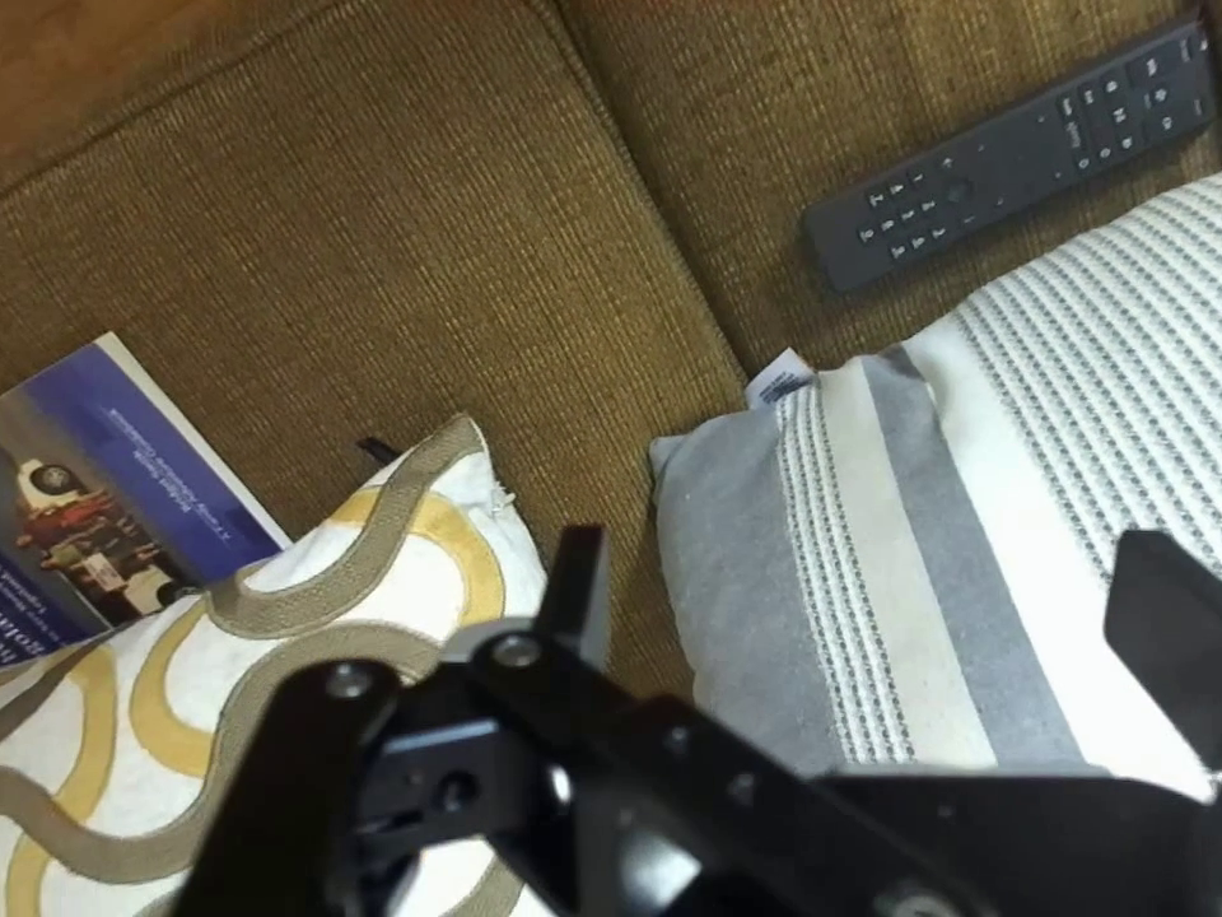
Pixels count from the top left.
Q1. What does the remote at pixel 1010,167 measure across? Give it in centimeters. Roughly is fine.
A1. approx. 4 cm

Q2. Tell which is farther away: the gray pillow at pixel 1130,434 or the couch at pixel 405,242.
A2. the couch

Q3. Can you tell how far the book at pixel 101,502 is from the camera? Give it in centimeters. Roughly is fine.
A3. approx. 50 cm

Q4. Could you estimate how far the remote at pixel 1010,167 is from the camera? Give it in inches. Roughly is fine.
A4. approx. 16 in

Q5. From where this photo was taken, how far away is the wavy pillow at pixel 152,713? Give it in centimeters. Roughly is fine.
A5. approx. 42 cm

